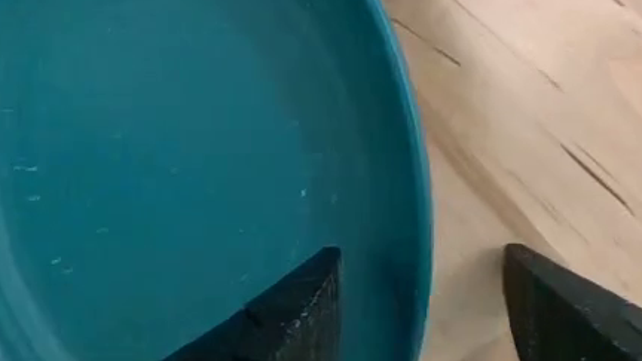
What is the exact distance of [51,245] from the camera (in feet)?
0.526

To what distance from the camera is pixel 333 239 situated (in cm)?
12.3

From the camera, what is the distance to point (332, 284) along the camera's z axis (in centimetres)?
8.9

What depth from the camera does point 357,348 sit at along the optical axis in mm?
122

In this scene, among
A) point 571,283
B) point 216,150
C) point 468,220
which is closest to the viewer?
point 571,283

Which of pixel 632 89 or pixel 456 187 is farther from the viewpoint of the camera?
pixel 456 187

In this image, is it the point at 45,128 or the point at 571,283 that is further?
the point at 45,128

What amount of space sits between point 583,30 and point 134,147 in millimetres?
121

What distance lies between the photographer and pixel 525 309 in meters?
0.088

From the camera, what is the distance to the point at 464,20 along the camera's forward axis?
10.7cm

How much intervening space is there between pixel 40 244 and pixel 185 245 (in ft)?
0.174

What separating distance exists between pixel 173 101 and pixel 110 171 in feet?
0.100

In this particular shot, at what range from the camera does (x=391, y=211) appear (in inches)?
4.51

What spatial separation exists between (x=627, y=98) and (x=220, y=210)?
10.3cm

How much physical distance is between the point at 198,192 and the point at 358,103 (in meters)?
0.053

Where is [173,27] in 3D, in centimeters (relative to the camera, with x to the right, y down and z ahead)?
(-3.9, -4.1, 13.6)

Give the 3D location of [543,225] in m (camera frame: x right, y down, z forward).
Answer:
(0.050, 0.010, 0.104)

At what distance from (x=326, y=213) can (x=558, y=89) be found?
0.062 metres

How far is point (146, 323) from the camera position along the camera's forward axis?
0.150 metres

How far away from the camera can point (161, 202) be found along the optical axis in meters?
0.144

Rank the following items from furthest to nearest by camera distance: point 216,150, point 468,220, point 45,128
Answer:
point 45,128 > point 216,150 > point 468,220

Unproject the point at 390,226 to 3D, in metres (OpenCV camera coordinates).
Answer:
(0.017, 0.011, 0.115)
